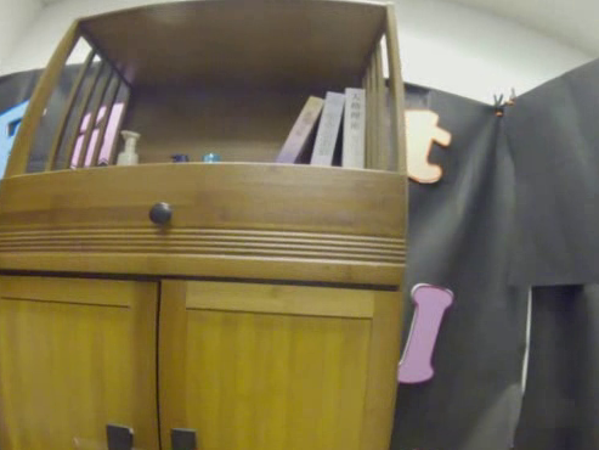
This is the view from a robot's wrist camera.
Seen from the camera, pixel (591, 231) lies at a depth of 78.5cm.
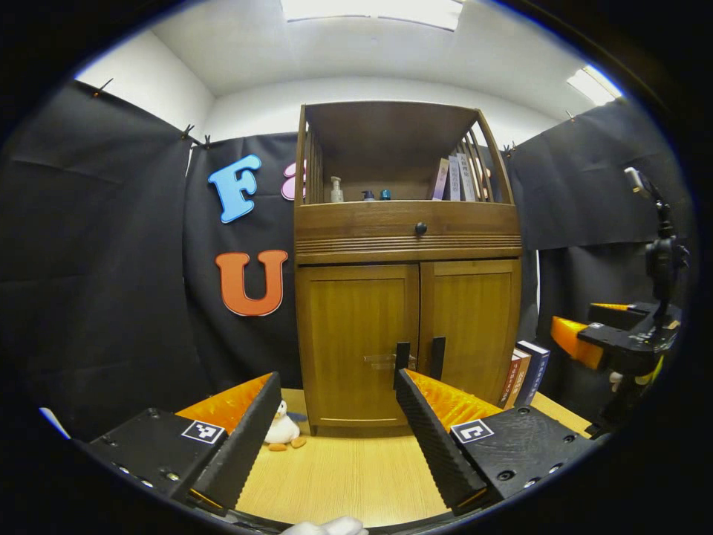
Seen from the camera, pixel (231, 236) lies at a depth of 87.0cm.
